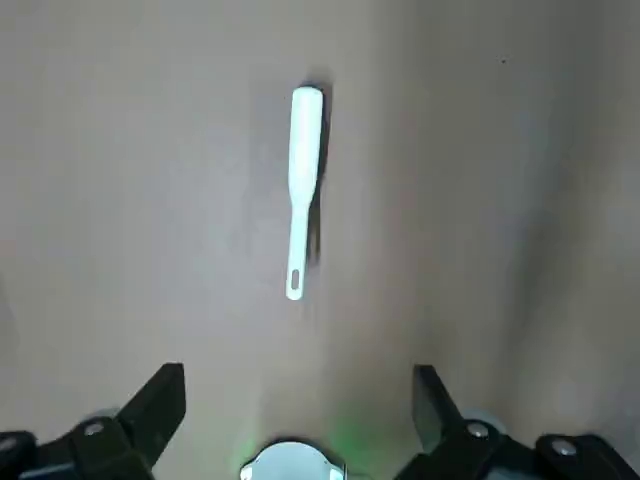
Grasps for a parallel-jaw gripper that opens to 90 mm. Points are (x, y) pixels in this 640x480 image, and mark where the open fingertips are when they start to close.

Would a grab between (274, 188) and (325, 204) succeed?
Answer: Yes

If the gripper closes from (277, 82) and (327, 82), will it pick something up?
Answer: No

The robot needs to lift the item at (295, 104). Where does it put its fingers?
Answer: [[283, 189], [321, 192]]

